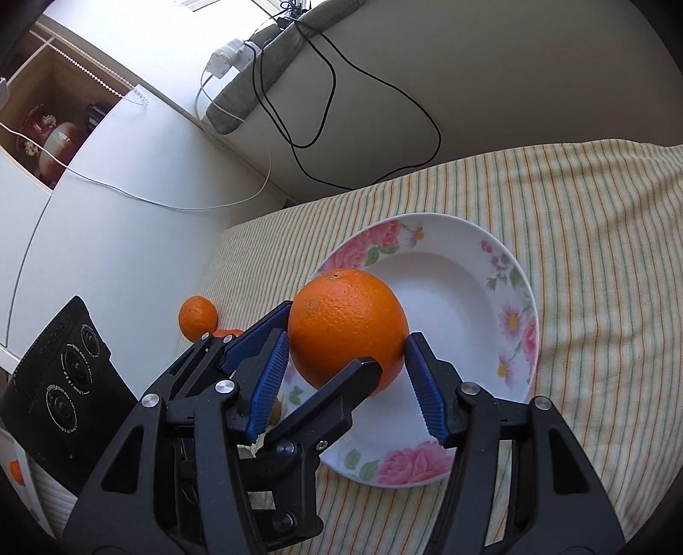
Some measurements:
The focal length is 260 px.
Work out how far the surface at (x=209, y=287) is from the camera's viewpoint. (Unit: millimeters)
430 mm
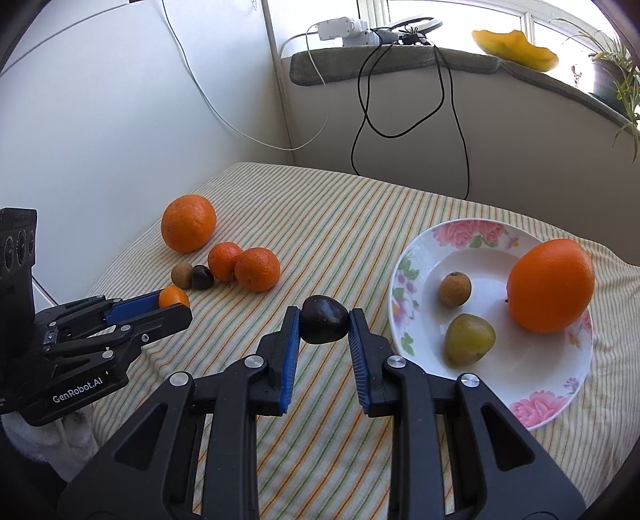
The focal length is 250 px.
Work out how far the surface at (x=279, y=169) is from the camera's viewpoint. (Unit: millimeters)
370 mm
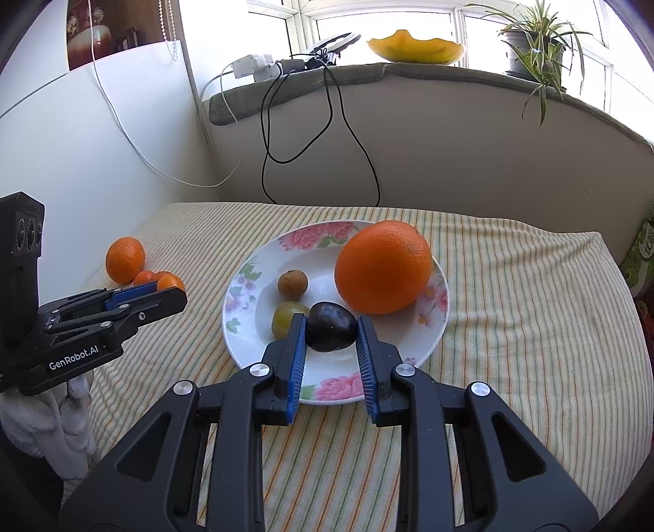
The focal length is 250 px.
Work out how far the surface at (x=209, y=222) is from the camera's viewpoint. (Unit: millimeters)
357 mm
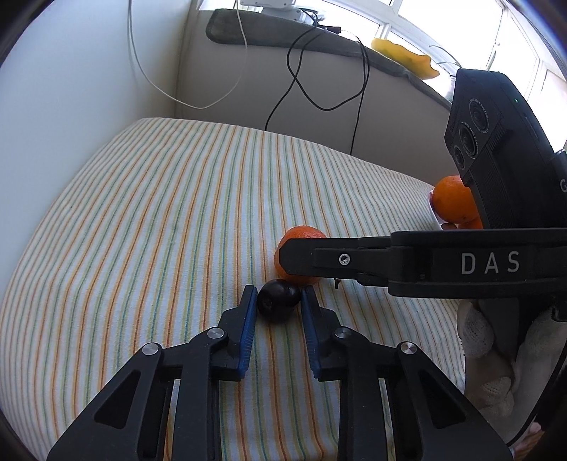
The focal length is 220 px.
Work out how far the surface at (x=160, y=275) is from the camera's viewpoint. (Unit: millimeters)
112 mm
